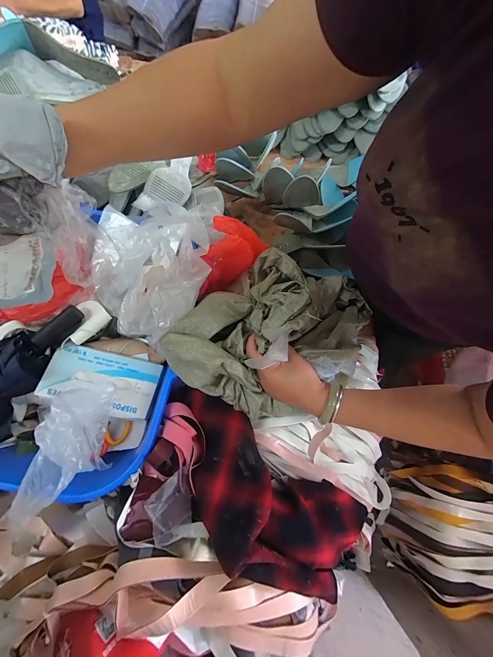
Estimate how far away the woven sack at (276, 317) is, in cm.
46.0
